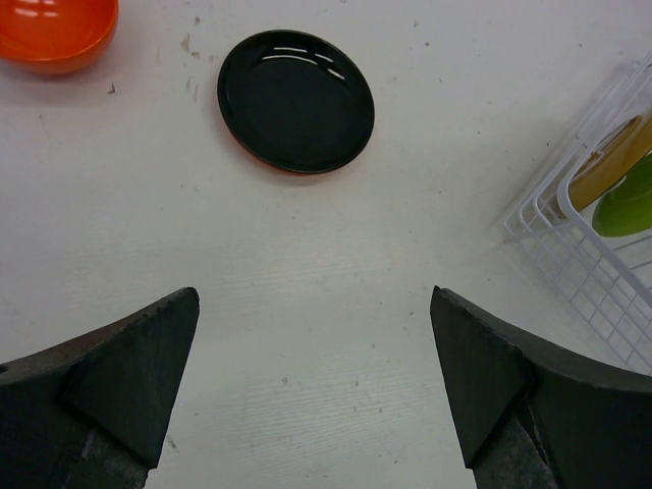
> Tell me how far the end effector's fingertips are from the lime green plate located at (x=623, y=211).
About 35.2cm
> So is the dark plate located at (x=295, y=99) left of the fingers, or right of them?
Left
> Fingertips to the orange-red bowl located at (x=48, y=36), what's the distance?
About 34.8cm
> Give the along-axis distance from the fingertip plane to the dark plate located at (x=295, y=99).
About 28.0cm
